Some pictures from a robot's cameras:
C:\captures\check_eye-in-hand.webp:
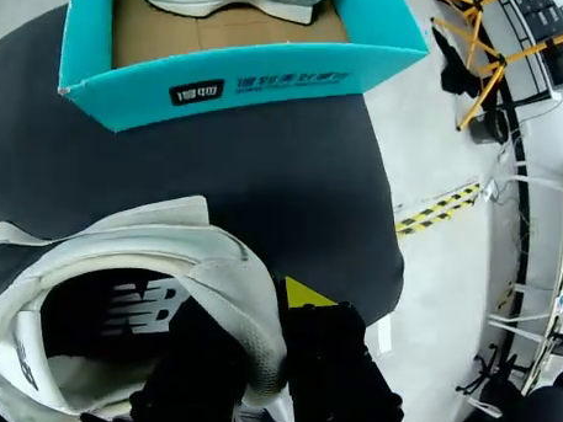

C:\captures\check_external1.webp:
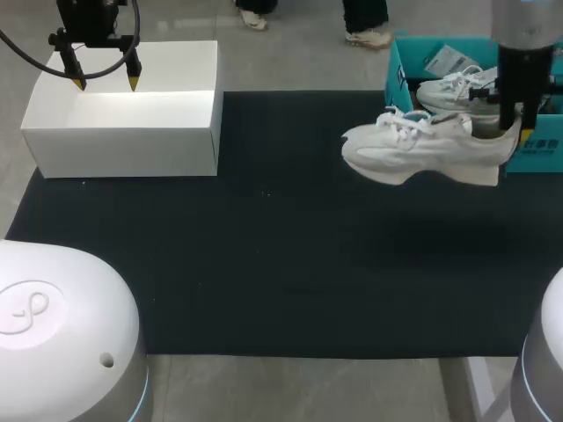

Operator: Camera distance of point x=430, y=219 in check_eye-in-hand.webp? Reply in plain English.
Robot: I'd estimate 144.6 cm.
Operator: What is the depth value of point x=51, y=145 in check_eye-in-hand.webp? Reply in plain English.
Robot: Depth: 25.9 cm.
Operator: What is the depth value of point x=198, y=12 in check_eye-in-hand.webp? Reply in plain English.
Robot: Close to 29.3 cm.
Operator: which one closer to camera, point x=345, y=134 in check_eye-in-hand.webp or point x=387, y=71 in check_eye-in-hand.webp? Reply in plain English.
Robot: Point x=387, y=71 in check_eye-in-hand.webp, by the look of it.
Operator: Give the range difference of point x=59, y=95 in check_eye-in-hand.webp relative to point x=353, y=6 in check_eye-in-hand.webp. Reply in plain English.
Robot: Depth difference is -6.6 cm.
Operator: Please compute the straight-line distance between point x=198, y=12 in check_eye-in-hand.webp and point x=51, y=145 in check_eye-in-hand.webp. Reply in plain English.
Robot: About 30.0 cm.
